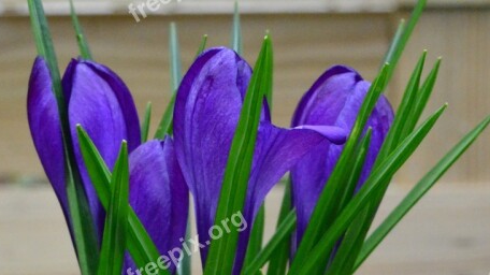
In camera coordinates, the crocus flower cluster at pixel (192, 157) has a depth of 0.35 meters.
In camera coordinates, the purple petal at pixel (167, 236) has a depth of 0.37 meters.
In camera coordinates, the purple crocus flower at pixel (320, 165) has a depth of 0.38 meters.
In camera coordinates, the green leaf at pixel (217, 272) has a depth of 0.34 meters.
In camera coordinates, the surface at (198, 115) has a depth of 0.34 meters.
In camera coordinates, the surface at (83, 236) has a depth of 0.37 meters.
